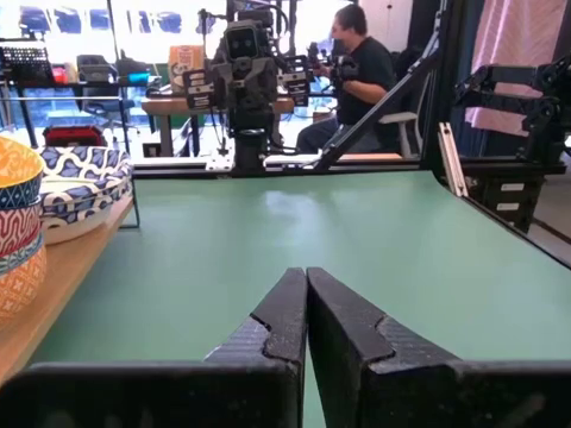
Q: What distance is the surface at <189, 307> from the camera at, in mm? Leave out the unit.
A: 387
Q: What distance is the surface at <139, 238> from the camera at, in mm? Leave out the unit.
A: 524
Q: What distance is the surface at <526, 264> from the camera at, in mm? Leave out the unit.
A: 475
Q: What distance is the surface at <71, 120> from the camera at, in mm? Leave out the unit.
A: 3433
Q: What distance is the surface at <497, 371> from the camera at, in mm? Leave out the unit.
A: 36
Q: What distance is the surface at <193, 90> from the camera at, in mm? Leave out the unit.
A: 577
